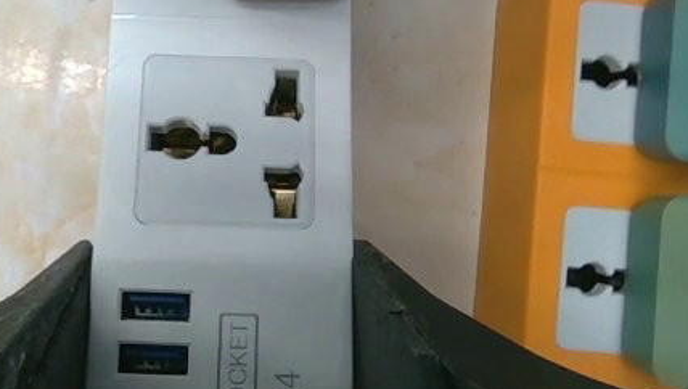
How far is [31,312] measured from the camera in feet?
0.313

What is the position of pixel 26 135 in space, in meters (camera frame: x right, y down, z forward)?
(-0.086, -0.016, 0.177)

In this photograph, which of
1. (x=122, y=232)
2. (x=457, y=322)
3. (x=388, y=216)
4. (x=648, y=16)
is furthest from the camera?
(x=388, y=216)

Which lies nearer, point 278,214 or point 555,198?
point 278,214

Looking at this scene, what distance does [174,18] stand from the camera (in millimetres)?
135

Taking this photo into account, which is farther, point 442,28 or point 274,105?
point 442,28

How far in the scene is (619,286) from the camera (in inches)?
6.92

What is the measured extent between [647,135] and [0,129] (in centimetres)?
16.1

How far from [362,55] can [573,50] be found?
0.177 ft

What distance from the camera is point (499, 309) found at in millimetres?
185

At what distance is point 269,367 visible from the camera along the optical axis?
121 millimetres

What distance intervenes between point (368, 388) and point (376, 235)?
78 millimetres

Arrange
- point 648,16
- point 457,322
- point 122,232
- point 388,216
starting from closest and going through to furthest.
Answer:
1. point 457,322
2. point 122,232
3. point 648,16
4. point 388,216

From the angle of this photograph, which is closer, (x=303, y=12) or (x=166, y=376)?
(x=166, y=376)

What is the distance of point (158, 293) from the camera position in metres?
0.122

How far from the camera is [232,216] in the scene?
0.128 meters

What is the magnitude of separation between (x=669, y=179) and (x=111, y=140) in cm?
12.7

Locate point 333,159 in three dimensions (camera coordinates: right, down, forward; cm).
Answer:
(-0.2, -0.7, 13.4)

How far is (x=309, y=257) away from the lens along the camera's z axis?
0.128m

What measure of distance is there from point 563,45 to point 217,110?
86 millimetres

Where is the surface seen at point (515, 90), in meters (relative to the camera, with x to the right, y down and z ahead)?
(0.042, -0.026, 0.181)

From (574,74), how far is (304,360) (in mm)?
96

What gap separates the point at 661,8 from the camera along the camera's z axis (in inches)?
6.55
